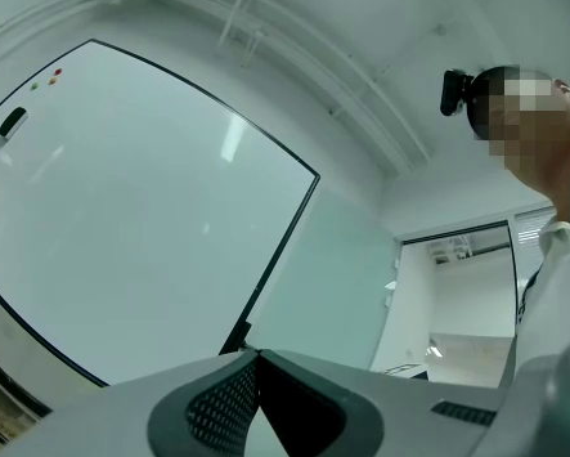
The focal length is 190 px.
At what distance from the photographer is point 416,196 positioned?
6.332 feet

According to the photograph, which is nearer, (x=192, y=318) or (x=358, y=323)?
(x=192, y=318)

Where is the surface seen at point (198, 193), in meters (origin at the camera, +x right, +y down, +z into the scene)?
(-0.235, -0.102, 0.509)

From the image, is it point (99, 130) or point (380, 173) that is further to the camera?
point (380, 173)

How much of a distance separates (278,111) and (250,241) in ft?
5.784

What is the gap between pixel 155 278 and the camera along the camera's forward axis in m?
0.390

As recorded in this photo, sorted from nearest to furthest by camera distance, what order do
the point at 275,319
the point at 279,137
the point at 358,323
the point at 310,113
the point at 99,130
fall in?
1. the point at 99,130
2. the point at 275,319
3. the point at 358,323
4. the point at 279,137
5. the point at 310,113

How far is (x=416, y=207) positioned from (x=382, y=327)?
1.214 meters

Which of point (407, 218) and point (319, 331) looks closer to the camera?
point (319, 331)

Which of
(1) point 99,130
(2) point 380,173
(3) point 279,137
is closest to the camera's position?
(1) point 99,130

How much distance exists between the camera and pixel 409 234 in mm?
1702

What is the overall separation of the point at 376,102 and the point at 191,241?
2.446 m

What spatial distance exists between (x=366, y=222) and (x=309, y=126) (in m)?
1.151

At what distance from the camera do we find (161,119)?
512 mm

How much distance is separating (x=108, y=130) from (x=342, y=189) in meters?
1.873

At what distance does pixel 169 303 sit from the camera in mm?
390

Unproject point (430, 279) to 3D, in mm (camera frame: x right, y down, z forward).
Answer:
(2332, 726, 2727)

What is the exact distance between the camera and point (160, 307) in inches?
14.79

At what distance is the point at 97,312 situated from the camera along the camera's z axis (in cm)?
29.4

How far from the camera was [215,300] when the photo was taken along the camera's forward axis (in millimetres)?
448

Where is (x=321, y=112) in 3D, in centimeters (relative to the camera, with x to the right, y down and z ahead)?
(44.8, -137.5, 221.8)

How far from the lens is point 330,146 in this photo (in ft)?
6.829

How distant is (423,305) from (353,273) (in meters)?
1.970
